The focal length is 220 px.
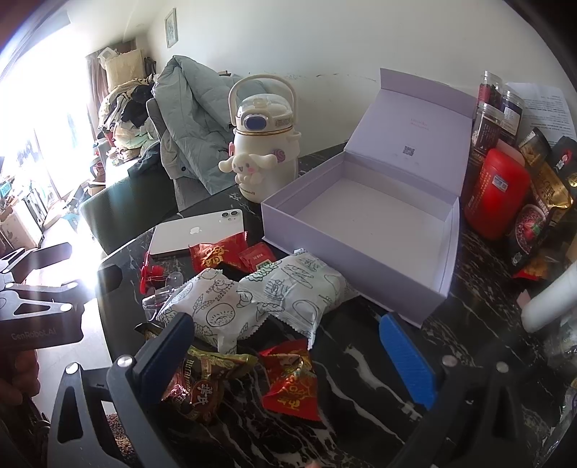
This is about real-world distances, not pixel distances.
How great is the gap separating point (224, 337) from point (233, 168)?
0.736ft

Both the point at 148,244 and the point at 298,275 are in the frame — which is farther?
the point at 148,244

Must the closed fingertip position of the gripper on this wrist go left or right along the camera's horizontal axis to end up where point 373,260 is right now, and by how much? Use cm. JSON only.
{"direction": "right", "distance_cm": 7.9}

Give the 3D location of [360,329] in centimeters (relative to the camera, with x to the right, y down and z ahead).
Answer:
(7.5, 8.2, 20.7)

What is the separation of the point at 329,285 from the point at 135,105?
235.6 cm

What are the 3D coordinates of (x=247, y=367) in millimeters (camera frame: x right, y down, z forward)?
(-31, 93, 155)

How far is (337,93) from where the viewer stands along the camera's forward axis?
60.2cm

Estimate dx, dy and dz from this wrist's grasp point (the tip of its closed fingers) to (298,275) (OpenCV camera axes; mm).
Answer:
(9, -14, 59)

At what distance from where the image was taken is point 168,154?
2.272ft

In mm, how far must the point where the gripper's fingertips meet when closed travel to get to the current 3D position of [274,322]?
96

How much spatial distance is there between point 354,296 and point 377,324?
0.039 m

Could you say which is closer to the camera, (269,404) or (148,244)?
(269,404)

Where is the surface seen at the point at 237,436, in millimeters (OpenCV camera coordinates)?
(-42, 161, 136)

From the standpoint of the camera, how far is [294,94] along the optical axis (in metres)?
0.241

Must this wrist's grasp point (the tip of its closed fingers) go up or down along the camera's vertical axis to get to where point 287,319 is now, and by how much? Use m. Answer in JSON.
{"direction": "down", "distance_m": 0.022}

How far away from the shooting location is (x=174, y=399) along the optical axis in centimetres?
12.3

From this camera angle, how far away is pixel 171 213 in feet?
3.346

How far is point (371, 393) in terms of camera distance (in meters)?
0.160

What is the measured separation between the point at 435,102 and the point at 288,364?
552 millimetres

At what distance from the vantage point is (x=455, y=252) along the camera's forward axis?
19.6 cm

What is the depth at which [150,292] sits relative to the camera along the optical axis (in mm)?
234

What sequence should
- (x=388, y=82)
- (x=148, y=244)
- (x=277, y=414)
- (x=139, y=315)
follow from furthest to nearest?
(x=388, y=82)
(x=148, y=244)
(x=139, y=315)
(x=277, y=414)

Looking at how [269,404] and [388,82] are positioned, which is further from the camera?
[388,82]

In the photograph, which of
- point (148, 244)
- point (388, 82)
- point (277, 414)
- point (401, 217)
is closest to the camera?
point (277, 414)

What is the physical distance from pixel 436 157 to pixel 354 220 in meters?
0.204

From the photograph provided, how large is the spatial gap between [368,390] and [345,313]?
0.086 m

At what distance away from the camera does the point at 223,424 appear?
143mm
